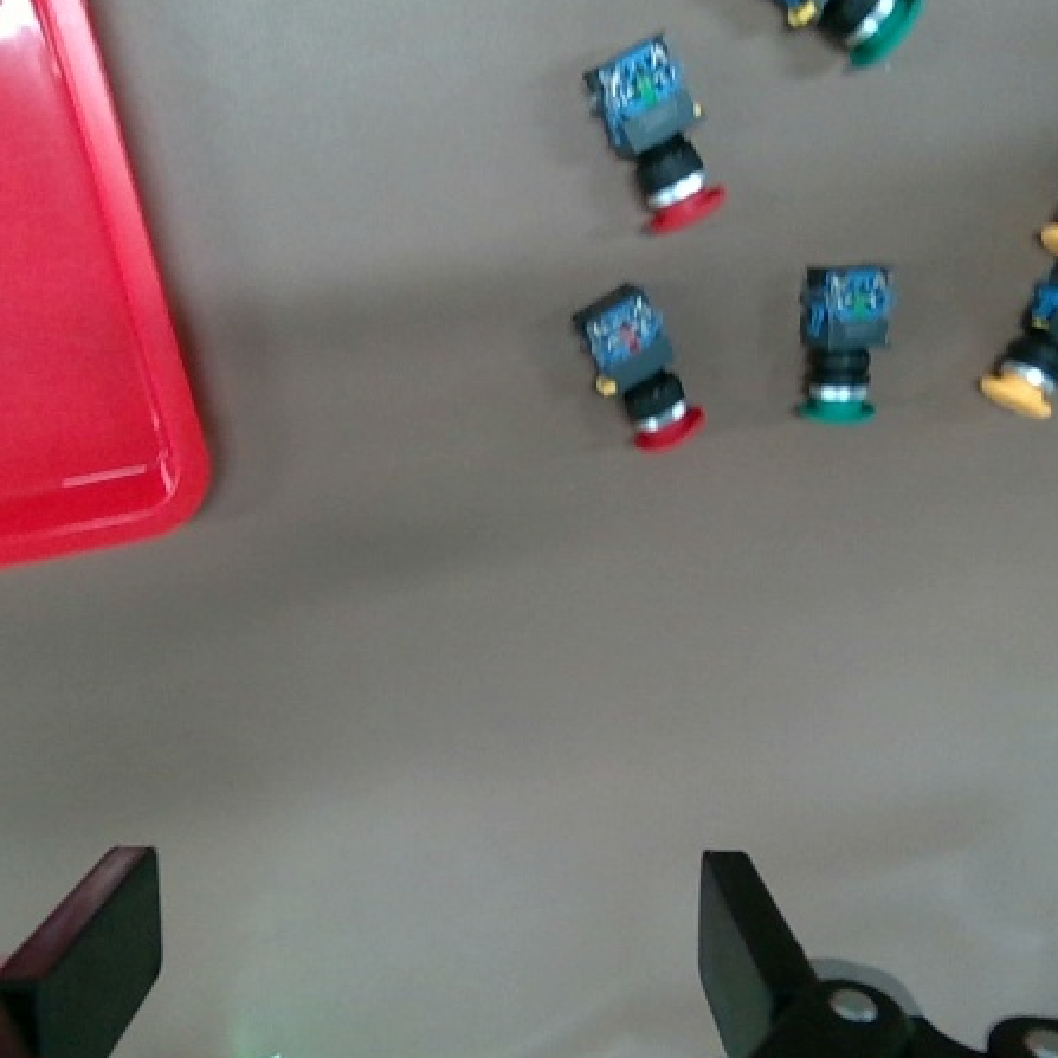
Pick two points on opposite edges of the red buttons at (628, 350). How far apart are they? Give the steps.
Real size ≈ 8.1 cm
Endpoints: (605, 294), (669, 447)
Apparent size = √((669 - 605)² + (447 - 294)²) = 166 px
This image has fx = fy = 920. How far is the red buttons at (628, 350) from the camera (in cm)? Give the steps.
Depth = focal length · real size / apparent size = 920 · 8.1 / 166 = 44.9 cm
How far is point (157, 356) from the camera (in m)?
0.392
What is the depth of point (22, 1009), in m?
0.111
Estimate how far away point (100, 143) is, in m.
0.359
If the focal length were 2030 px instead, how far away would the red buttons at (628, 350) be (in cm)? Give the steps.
Depth = focal length · real size / apparent size = 2030 · 8.1 / 166 = 99.1 cm
